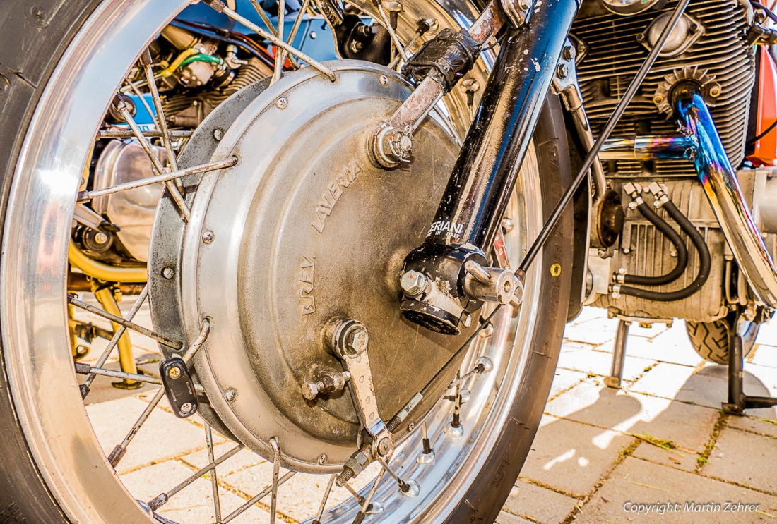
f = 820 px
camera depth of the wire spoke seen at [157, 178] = 45.8 cm.
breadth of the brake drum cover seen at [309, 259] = 25.5 cm.
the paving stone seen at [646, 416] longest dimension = 20.4 cm.
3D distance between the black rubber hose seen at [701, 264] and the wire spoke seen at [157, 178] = 62.0 cm.
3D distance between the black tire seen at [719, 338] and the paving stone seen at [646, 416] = 18.9 cm.
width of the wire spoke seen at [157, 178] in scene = 0.4 cm.
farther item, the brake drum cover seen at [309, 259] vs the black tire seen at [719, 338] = The black tire.
